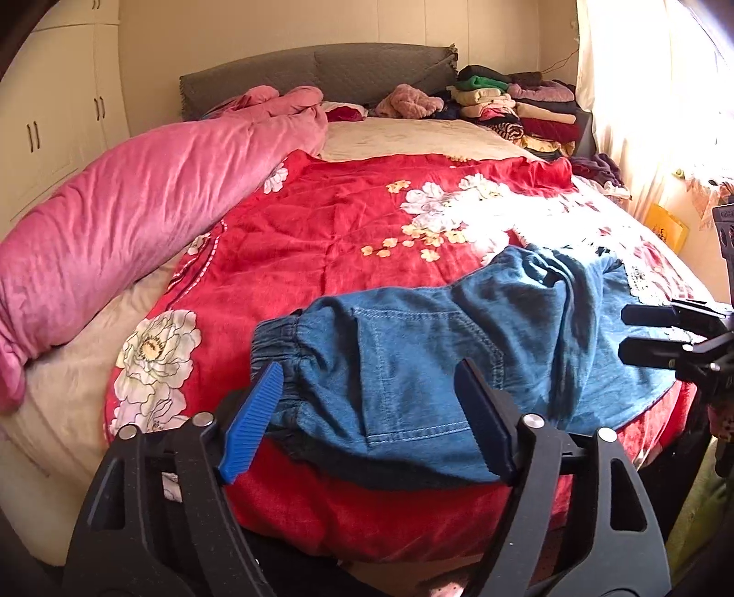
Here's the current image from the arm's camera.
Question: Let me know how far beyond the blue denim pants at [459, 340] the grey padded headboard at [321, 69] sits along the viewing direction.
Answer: approximately 130.0 cm

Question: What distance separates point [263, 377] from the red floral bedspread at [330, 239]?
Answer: approximately 29.7 cm

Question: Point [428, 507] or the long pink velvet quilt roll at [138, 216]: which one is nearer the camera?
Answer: point [428, 507]

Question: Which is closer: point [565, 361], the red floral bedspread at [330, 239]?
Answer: point [565, 361]

